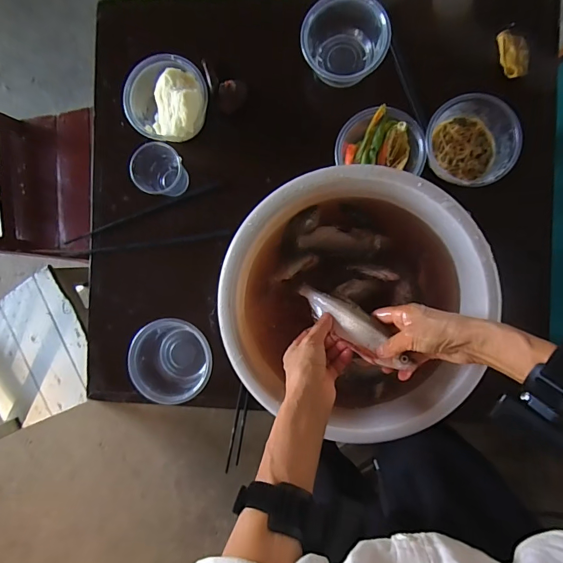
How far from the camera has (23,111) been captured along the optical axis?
123.7cm

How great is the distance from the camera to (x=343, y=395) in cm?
51.0

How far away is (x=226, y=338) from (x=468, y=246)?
0.300 meters

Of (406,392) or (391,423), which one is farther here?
(406,392)

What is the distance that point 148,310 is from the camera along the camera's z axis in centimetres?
60.8

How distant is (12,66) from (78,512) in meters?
1.533

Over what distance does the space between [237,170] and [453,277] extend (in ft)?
1.160

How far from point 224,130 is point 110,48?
22.6 centimetres

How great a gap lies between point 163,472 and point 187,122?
117.5 centimetres

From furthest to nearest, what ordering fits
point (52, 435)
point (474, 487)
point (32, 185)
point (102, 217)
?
point (52, 435)
point (32, 185)
point (102, 217)
point (474, 487)

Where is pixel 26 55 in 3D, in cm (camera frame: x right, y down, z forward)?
(-86.2, -76.2, 130.1)

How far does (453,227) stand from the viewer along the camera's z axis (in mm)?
442

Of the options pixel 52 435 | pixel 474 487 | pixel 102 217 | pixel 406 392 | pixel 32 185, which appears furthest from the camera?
pixel 52 435

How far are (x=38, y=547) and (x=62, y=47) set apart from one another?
171.1cm

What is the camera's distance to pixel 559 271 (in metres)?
0.813

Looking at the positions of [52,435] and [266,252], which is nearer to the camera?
[266,252]

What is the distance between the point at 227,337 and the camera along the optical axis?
460 mm

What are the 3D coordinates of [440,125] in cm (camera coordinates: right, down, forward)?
(22.0, -21.6, 53.4)

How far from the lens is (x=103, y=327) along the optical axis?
60.5 cm

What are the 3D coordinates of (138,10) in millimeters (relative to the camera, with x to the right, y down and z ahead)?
(-229, -436, 620)

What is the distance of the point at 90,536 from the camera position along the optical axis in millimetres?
1336

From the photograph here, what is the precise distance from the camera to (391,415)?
1.510 ft
